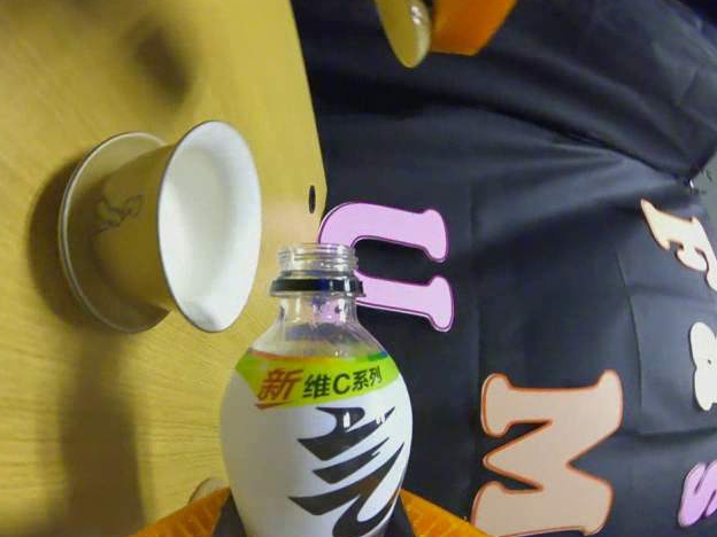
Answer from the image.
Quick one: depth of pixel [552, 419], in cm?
53.6 cm

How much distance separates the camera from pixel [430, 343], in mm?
653 mm

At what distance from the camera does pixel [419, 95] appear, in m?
0.860 m

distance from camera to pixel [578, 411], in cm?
53.8 cm

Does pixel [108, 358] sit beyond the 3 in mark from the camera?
yes

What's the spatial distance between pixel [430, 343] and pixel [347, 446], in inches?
23.6 in

